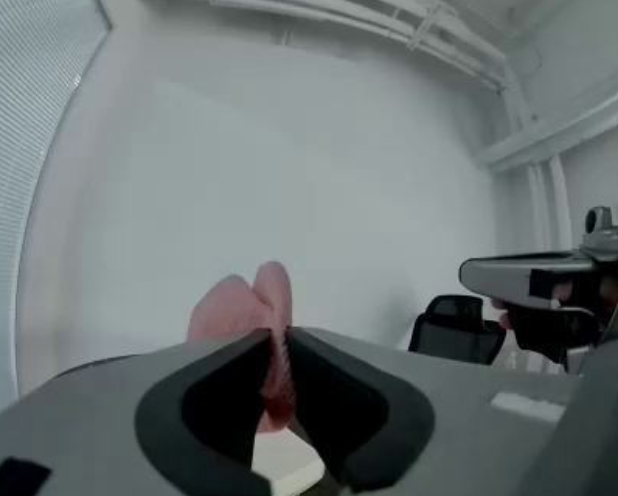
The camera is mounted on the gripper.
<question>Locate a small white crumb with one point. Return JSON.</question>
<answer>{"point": null}</answer>
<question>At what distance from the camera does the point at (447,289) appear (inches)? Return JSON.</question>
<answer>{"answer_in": 57.3}</answer>
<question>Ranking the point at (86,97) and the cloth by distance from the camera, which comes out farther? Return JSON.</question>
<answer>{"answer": "point at (86,97)"}</answer>
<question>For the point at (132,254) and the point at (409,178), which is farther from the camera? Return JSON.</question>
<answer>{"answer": "point at (409,178)"}</answer>
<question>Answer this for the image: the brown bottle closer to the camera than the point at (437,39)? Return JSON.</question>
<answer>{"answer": null}</answer>
